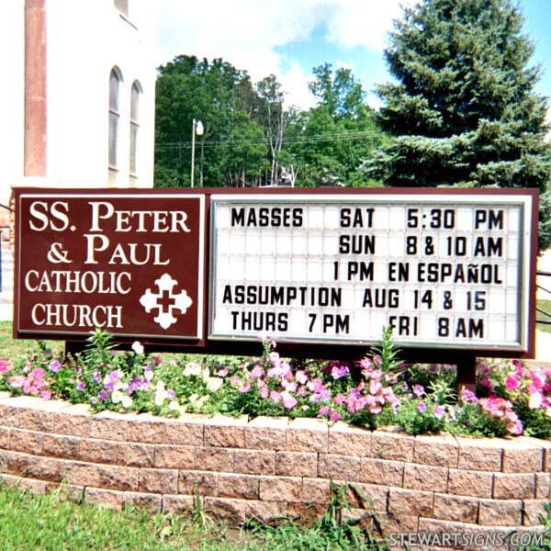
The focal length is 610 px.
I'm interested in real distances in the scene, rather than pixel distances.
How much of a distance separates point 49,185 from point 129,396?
10.4 metres

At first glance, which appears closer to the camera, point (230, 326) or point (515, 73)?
point (230, 326)

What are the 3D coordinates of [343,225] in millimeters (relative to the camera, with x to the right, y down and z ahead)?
(486, -355, 4328)

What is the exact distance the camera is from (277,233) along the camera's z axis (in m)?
4.41

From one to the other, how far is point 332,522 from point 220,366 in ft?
5.27

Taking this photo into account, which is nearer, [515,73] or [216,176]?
[515,73]

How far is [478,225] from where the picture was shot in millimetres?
4211

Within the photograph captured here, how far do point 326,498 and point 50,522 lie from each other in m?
1.62

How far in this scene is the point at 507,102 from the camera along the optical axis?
1984 centimetres

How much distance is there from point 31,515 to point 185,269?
1895 millimetres

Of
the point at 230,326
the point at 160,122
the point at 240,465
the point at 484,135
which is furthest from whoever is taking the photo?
the point at 160,122

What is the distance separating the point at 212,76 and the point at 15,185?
186ft

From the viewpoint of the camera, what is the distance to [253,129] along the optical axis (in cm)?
6362

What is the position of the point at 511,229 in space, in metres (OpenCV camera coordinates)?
(1.62, -0.32, 4.19)

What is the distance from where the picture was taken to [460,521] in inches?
138

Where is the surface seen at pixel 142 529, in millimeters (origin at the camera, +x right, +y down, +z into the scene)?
(-786, 1504, 3611)

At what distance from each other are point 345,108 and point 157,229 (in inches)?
2606

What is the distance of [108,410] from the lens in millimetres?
4066

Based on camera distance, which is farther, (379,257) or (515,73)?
(515,73)

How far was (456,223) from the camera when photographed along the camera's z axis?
4230mm

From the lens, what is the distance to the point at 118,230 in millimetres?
4598

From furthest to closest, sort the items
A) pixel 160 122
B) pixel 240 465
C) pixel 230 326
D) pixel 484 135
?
pixel 160 122, pixel 484 135, pixel 230 326, pixel 240 465

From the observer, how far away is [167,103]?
60.7 metres
